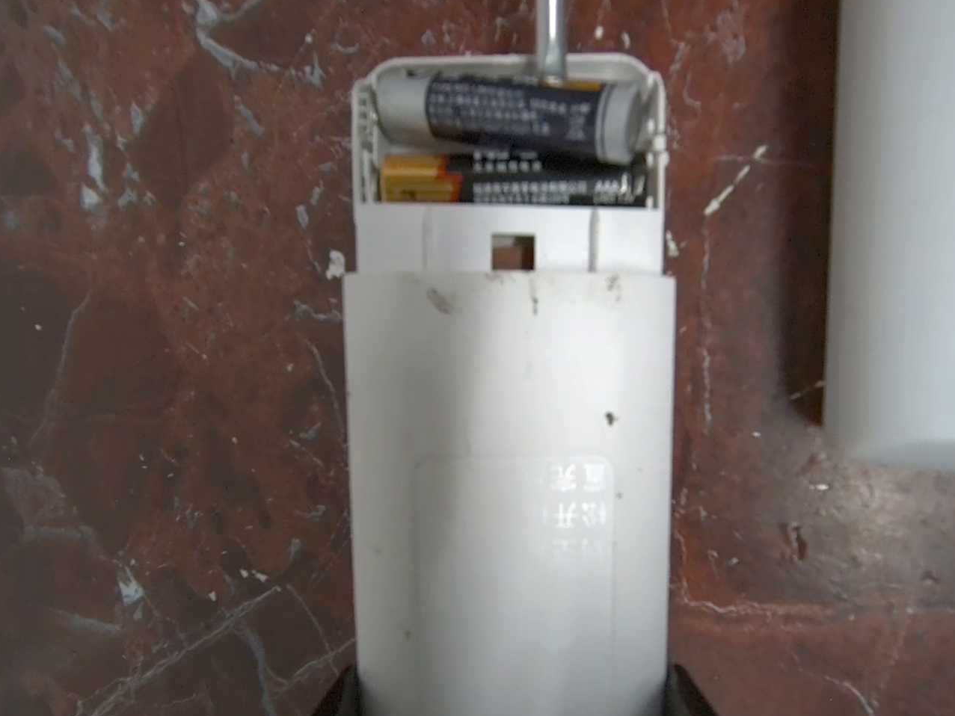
- What does the battery at pixel 579,117 measure lengthwise, in centimetres? Roughly is fine.
- It's about 4cm long.
- What depth does the camera see the battery at pixel 579,117 at, in centimetres? Roughly is fine.
- Approximately 8cm.
